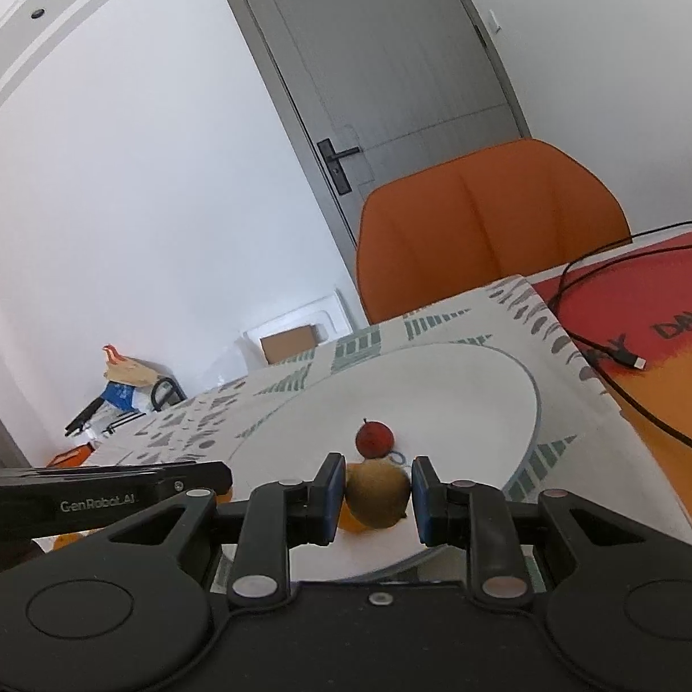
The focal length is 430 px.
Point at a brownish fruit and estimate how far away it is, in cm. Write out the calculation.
Pixel: (376, 485)
Edges: (377, 459), (377, 528)
Span in the image = 528 - 459 = 69 px
Actual span ≈ 2.0 cm
Distance from the camera = focal length * actual span / span in the image = 430 * 2.0 / 69 = 12.5 cm
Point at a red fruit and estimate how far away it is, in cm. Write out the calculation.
Pixel: (373, 437)
Edges: (355, 438), (394, 442)
Span in the image = sqrt((394 - 355)^2 + (442 - 438)^2) = 39 px
Actual span ≈ 2.5 cm
Distance from the camera = focal length * actual span / span in the image = 430 * 2.5 / 39 = 27.6 cm
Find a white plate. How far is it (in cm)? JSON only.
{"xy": [461, 406], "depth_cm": 26.7}
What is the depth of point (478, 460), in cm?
22.1
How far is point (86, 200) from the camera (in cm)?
154.1
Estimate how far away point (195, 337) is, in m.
1.815
